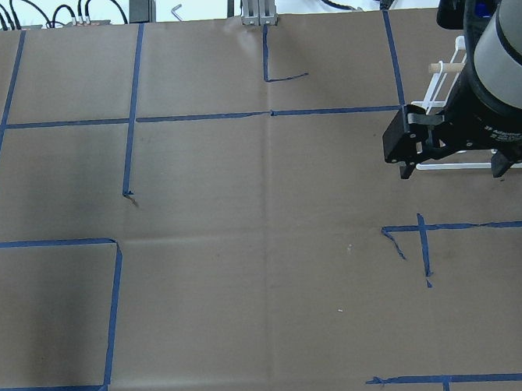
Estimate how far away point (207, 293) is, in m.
0.851
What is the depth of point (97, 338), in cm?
82.9
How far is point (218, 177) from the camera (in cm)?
93.7
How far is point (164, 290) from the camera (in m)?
0.856
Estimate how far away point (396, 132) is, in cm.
47.4
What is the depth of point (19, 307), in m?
0.859
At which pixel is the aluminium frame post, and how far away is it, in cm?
(259, 8), 103.2 cm
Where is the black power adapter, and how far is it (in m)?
(142, 6), 1.203 m
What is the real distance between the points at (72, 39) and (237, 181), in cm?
48.0
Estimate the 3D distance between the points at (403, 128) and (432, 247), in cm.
44.5
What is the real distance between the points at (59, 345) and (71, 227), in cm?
20.0
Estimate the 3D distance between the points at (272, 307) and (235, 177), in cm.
24.1
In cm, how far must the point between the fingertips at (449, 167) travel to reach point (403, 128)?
11.7
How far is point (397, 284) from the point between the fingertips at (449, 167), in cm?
32.2
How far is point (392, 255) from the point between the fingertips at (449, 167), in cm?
32.7
